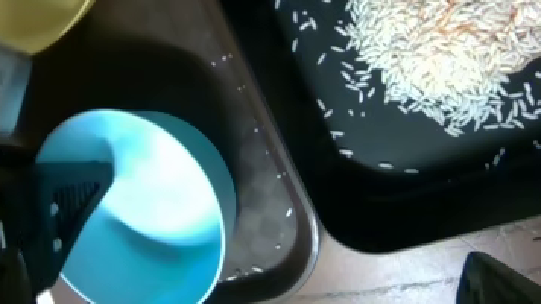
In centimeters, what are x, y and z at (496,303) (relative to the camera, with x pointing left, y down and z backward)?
(-3.9, 2.6, -9.0)

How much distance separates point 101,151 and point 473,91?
0.202m

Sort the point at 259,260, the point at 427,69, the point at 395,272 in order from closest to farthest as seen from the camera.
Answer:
the point at 427,69 → the point at 395,272 → the point at 259,260

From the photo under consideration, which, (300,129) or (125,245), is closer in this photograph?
(300,129)

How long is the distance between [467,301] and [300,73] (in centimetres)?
16.9

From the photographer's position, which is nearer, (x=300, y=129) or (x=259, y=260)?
(x=300, y=129)

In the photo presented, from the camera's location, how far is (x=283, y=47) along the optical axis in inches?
9.95

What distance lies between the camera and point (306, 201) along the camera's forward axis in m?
0.230

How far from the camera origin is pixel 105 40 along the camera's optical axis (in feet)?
0.931

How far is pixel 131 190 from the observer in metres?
0.299

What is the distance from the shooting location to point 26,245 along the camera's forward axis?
0.746ft

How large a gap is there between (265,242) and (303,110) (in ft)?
0.274

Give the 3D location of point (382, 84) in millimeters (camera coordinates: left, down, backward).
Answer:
(-54, -33, -244)

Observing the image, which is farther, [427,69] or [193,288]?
[193,288]

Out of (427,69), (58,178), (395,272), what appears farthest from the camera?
(395,272)

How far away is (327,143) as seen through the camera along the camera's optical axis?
0.261 m

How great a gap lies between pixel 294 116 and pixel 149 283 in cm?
13.1

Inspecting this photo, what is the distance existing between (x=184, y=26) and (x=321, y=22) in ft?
0.249

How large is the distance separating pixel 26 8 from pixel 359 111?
21.3cm

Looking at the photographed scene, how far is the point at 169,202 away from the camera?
0.960 ft

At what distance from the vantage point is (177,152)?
0.276 m

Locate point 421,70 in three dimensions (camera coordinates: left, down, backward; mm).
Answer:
(-70, -38, -231)

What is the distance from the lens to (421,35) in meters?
0.223
